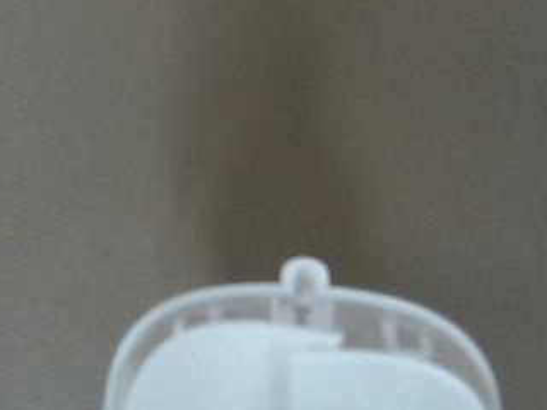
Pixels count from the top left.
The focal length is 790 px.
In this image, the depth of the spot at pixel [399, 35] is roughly 11.4 centimetres.
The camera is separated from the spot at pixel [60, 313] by 15.1 centimetres.
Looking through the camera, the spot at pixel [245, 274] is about 14.4 centimetres away.
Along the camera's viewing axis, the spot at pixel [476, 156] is 12.8 centimetres out.
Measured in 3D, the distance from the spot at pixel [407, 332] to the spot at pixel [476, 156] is 4.0 centimetres.
